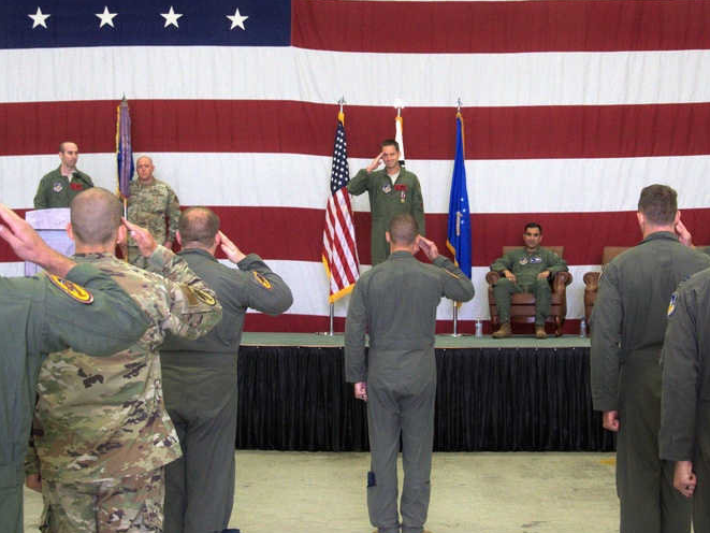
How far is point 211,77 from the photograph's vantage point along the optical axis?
8.62 m

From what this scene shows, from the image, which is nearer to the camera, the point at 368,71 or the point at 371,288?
the point at 371,288

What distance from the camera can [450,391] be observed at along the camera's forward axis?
6440 millimetres

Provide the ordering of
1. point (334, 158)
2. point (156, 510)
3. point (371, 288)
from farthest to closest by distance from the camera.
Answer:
1. point (334, 158)
2. point (371, 288)
3. point (156, 510)

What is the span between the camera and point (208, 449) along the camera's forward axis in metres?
3.68

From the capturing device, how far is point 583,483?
5618mm

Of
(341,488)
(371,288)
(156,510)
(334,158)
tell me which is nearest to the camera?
(156,510)

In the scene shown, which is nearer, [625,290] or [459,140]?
[625,290]

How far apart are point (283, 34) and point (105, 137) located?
77.5 inches

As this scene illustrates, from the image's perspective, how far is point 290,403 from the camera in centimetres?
656

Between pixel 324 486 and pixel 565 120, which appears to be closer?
pixel 324 486

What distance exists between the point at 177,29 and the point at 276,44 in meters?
0.97

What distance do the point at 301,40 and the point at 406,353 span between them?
487 cm

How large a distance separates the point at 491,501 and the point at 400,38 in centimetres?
490

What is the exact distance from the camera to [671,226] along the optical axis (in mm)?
3619

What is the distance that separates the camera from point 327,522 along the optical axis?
486 cm

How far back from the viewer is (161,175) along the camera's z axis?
8.66 meters

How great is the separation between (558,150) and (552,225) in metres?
0.71

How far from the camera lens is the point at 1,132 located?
8.86 metres

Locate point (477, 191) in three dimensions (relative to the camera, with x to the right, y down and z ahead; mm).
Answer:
(1170, -712, 8529)

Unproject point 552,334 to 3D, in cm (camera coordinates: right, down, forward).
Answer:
(180, 62, 812)

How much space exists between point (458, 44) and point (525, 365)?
11.6ft

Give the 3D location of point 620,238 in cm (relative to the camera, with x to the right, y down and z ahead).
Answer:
(252, -27, 844)
